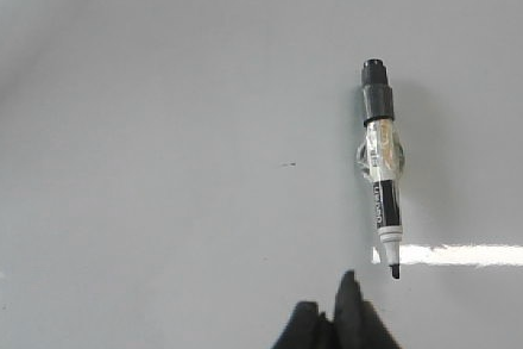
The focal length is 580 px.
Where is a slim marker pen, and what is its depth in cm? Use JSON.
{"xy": [380, 164], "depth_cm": 35.0}
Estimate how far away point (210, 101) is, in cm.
38.2
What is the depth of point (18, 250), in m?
0.365
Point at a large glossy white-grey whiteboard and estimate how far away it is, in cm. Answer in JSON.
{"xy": [133, 188], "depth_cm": 37.2}
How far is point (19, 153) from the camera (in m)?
0.376
